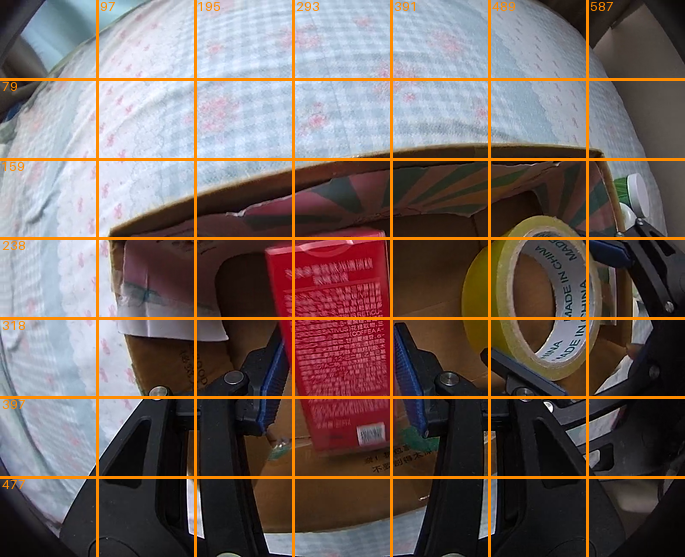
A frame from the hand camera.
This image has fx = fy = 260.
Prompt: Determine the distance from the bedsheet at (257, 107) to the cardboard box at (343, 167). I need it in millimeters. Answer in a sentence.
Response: They're about 153 mm apart.

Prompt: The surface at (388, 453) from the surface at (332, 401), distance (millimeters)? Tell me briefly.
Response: Straight line: 91 mm.

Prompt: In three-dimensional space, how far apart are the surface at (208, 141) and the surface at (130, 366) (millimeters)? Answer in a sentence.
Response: I get 215 mm.

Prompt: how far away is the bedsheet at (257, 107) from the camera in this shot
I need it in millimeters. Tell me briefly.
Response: Approximately 191 mm.

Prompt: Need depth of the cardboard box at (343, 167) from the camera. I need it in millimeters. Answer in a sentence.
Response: The cardboard box at (343, 167) sits about 98 mm away.

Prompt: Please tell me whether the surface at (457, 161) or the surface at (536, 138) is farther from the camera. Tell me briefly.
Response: The surface at (536, 138), by depth.

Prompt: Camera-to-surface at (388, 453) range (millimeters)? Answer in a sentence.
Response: I'd say 134 mm.

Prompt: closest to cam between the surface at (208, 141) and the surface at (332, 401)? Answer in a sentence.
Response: That would be the surface at (332, 401).

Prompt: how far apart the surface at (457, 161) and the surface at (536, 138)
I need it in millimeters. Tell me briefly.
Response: Roughly 213 mm in a straight line.

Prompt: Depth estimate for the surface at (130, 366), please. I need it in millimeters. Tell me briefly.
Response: 170 mm from the camera.

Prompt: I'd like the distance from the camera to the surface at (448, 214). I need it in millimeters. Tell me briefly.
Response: 194 mm or so.

